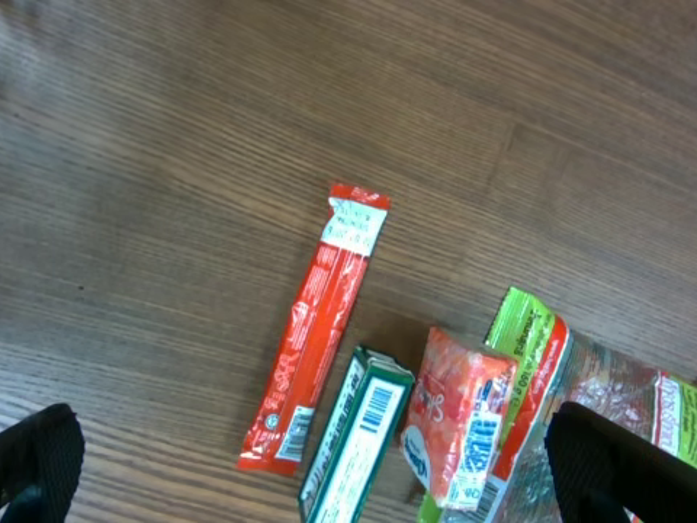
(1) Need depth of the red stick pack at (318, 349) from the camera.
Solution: 24.1 centimetres.
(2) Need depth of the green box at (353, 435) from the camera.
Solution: 22.4 centimetres.
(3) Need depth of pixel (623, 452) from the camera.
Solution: 7.6 centimetres.
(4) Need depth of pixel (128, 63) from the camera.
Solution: 21.1 centimetres.
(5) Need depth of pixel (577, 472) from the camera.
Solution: 8.8 centimetres.
